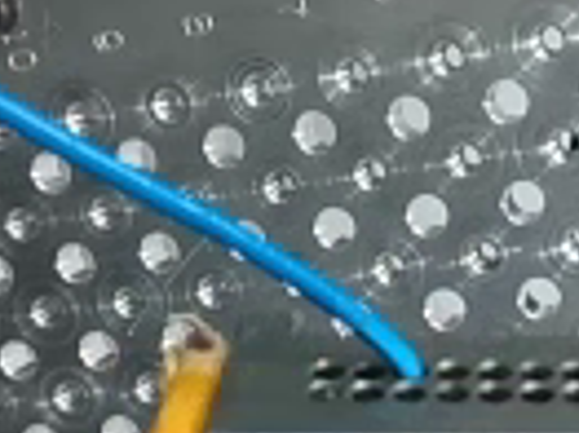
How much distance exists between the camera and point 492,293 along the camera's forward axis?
28.0 centimetres

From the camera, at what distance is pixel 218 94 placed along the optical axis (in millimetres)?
282

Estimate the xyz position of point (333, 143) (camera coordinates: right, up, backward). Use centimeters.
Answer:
(0.9, 1.5, -27.7)

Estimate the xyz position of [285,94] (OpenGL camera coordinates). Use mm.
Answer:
(-1, 25, -278)

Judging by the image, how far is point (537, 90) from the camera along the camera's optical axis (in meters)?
0.27

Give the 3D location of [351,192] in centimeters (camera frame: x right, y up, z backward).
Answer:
(1.3, 0.5, -27.7)

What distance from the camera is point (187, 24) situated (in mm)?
281

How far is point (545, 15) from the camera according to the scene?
266mm

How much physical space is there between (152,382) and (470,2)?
110 mm

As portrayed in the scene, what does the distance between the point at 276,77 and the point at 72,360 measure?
8.1 centimetres

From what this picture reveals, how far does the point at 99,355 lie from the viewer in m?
0.30

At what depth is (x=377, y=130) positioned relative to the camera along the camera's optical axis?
27.4cm

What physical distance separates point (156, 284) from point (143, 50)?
0.164 feet

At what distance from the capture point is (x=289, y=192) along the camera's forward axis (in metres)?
0.28

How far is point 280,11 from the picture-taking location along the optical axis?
0.901ft
